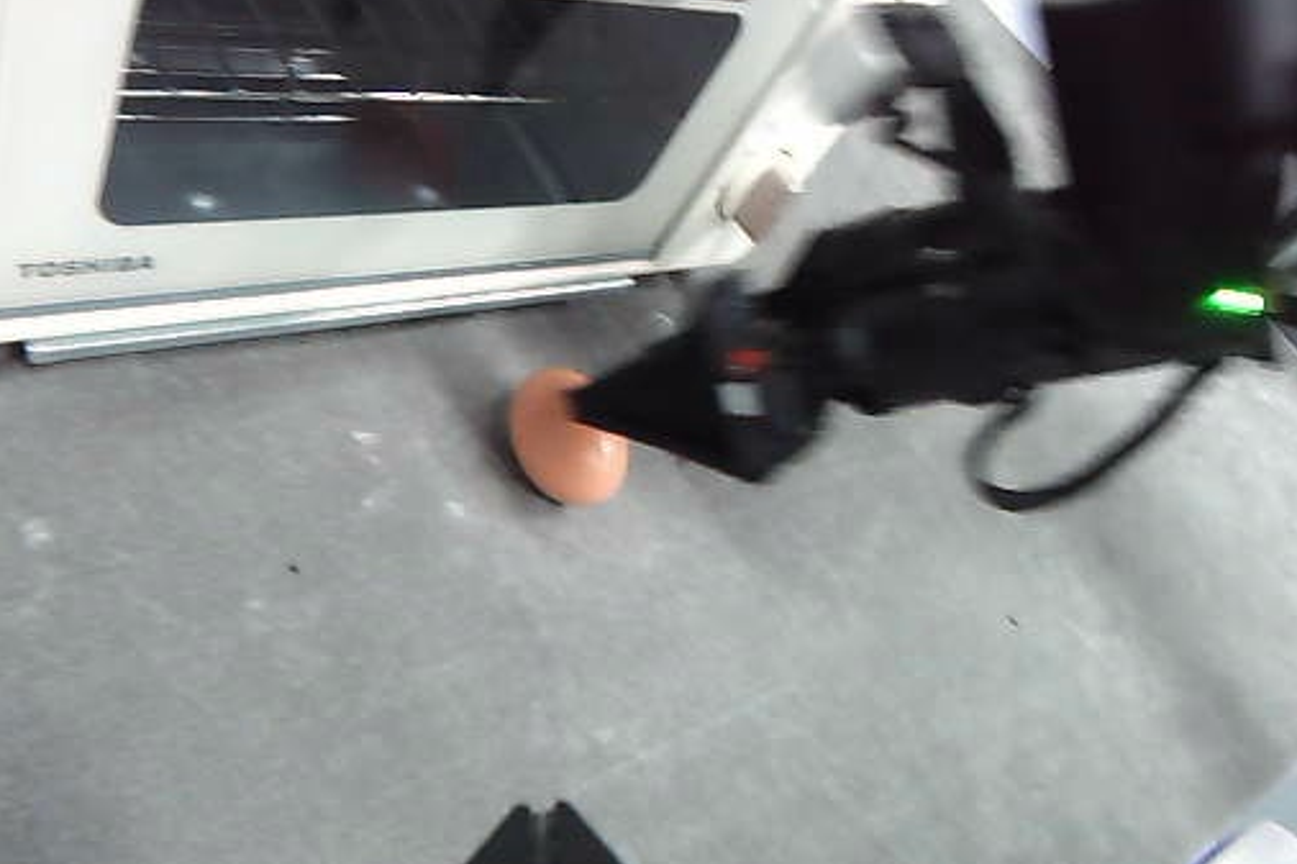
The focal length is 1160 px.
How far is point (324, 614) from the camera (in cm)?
39.1
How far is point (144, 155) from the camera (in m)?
0.331
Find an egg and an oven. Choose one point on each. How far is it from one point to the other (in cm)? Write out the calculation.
Egg: at (562, 442), depth ≈ 44.7 cm
Oven: at (14, 144), depth ≈ 30.5 cm
Gap across the image ≈ 15.8 cm
Depth gap = 44.7 − 30.5 = 14.2 cm
Straight-line distance = √(gap across the image² + depth gap²) = √(15.8² + 14.2²) = 21.2 cm
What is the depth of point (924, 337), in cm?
37.4
